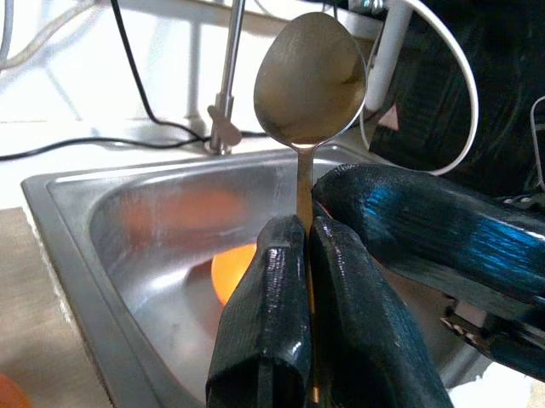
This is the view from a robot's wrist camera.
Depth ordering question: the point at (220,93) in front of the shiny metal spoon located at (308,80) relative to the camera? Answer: no
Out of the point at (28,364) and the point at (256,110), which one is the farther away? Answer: the point at (28,364)
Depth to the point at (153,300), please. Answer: 19 inches
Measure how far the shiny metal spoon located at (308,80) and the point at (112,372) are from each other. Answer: 8 inches
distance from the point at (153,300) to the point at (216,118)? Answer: 11 inches
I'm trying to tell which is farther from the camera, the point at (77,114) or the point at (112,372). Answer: the point at (77,114)
